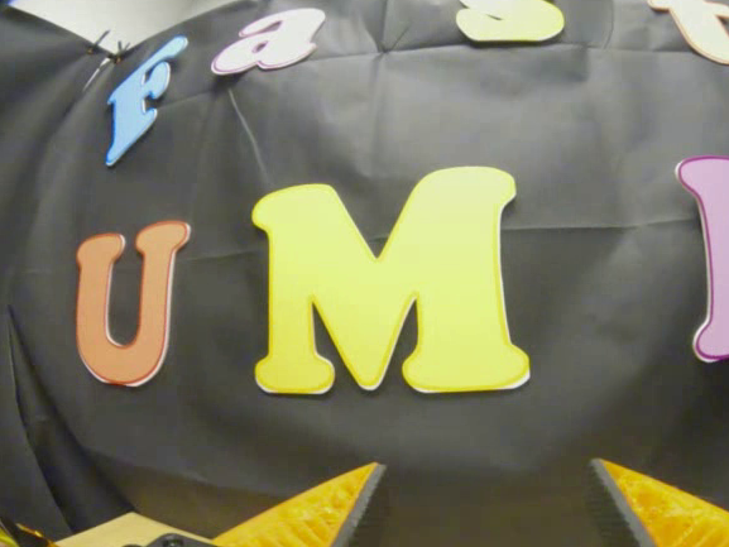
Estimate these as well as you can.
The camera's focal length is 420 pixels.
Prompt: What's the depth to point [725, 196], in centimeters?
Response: 33.1 cm

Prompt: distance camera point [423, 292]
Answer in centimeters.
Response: 41.1 cm

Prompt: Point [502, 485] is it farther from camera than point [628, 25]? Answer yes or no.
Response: No

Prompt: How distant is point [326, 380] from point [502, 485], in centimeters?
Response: 23.0 cm

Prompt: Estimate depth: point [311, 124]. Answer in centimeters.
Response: 50.6 cm

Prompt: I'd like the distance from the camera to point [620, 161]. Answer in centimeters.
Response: 39.3 cm

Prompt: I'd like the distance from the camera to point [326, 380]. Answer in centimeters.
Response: 42.0 cm

